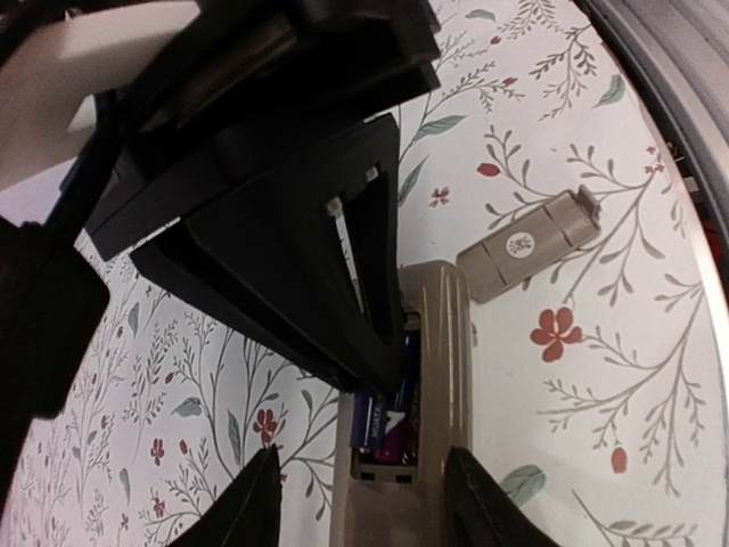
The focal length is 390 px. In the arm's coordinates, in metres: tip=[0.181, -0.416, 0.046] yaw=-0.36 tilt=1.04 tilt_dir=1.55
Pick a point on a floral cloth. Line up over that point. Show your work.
Floral cloth: pixel (598, 399)
Going straight down, the gripper lands at: (363, 465)
Error right in the image ≈ 0.063 m
Error up in the image ≈ 0.013 m
Image right, in the arm's axes = (cos(yaw), sin(yaw)) = (cos(-0.36), sin(-0.36)) = (0.936, -0.352)
Image up, in the arm's axes = (-sin(yaw), cos(yaw)) = (0.352, 0.936)
Move = error right × image right + error up × image up = 0.063 × (0.936, -0.352) + 0.013 × (0.352, 0.936) = (0.064, -0.010) m
Goal = tip + move = (0.181, -0.416) + (0.064, -0.010) = (0.245, -0.426) m
Length of the move = √(0.064² + (-0.010)²) = 0.065 m
Already lined up (within 0.02 m)? 0.065 ≥ 0.02, so no
